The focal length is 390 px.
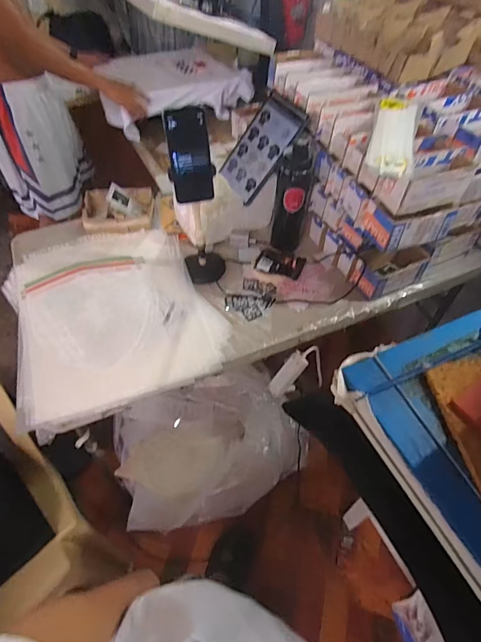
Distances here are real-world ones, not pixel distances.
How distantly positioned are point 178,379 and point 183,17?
125.9 centimetres

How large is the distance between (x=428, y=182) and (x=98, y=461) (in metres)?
1.232

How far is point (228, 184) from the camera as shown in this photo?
104.2 cm

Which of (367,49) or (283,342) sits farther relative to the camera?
(367,49)

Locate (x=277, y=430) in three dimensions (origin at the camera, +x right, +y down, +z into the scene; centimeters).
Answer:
(9.8, 28.8, 104.3)

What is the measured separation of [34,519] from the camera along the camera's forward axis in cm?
102.2

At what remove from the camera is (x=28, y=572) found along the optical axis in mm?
859

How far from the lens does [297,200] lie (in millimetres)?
920

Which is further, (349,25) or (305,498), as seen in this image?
(305,498)

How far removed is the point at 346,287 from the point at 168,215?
552mm

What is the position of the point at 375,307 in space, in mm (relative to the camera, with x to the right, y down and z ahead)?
(324, -33, 946)

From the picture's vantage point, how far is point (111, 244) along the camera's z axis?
42.15 inches

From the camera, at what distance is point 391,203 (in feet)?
2.485

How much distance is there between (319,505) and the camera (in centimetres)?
135.9

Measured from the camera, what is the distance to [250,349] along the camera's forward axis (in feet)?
2.830

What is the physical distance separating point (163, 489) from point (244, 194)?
2.428 feet

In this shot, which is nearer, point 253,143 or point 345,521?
point 253,143

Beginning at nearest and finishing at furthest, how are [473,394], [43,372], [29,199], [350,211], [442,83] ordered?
1. [473,394]
2. [43,372]
3. [350,211]
4. [442,83]
5. [29,199]

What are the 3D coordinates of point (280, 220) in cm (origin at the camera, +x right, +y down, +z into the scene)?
(10.3, -26.0, 102.6)

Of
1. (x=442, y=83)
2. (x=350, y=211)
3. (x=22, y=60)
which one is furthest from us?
(x=22, y=60)

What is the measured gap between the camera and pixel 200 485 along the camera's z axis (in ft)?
2.970

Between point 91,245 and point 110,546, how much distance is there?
2.994 feet

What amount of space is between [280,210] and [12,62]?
39.56 inches
